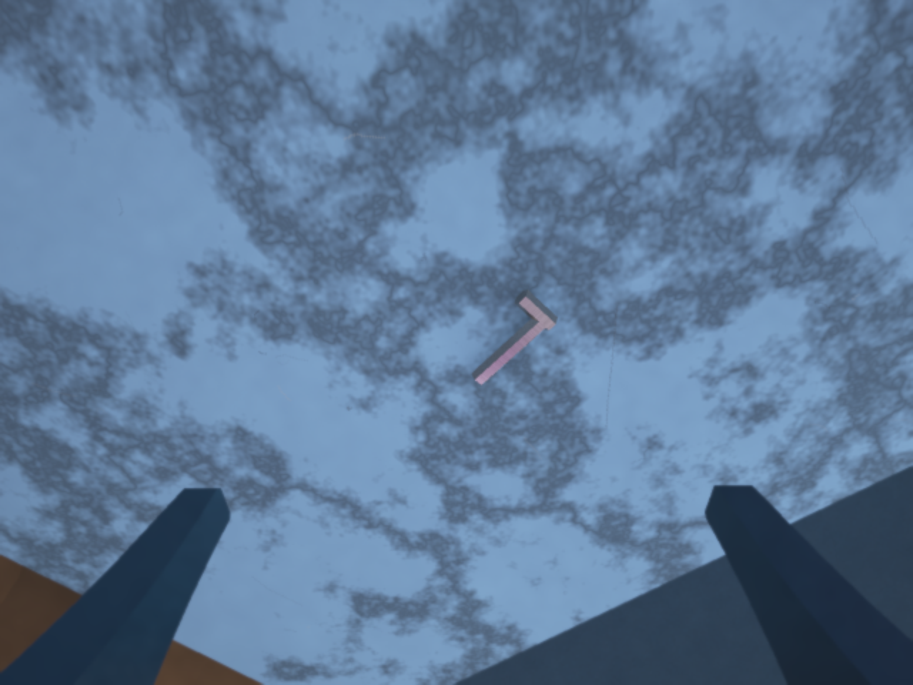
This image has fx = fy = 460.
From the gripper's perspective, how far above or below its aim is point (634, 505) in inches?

down: 6 in

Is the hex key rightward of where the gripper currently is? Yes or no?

yes

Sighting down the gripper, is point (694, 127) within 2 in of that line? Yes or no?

no

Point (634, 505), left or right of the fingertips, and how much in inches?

right: 4 in

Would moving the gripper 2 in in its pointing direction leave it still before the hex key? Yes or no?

yes

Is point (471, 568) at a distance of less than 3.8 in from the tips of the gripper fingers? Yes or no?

no

